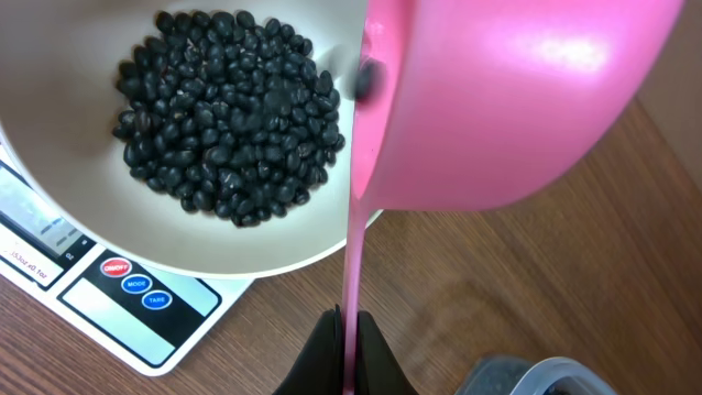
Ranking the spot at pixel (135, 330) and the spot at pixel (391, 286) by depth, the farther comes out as the spot at pixel (391, 286).
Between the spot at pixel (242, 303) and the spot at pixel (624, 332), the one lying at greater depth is the spot at pixel (624, 332).
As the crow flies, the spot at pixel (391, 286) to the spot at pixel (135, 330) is seven inches.
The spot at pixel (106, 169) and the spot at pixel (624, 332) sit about eighteen inches from each other.
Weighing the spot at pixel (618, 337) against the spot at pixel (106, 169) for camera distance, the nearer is the spot at pixel (106, 169).
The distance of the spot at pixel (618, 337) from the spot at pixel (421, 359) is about nine inches.
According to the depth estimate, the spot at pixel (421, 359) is eleven inches from the camera.
